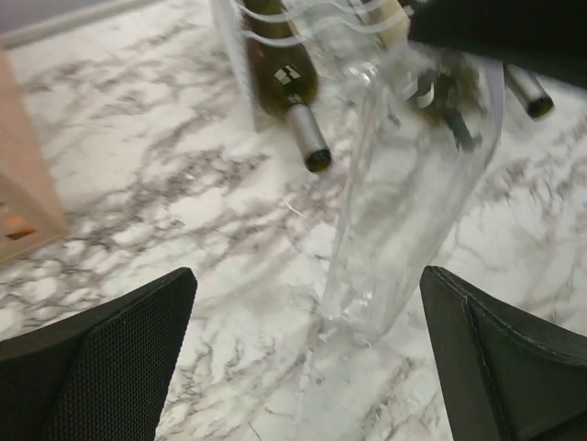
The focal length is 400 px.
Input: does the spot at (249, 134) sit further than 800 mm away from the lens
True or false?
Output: False.
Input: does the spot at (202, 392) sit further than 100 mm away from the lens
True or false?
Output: True.
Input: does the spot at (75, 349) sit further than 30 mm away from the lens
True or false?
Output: True.
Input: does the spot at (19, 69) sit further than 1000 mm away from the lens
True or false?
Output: False.
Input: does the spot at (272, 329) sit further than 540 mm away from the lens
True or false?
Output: False.
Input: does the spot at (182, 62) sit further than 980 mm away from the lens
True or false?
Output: False.
